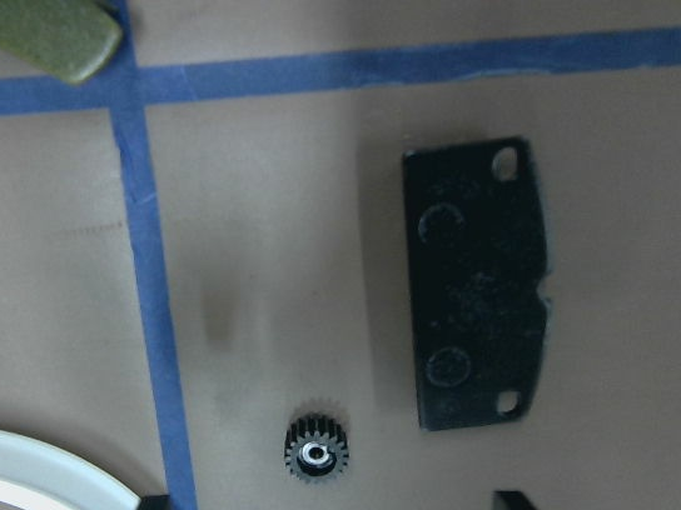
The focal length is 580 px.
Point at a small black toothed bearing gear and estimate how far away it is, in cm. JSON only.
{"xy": [318, 453], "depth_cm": 19.8}
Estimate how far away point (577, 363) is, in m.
0.191
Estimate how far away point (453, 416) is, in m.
0.187
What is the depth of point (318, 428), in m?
0.194
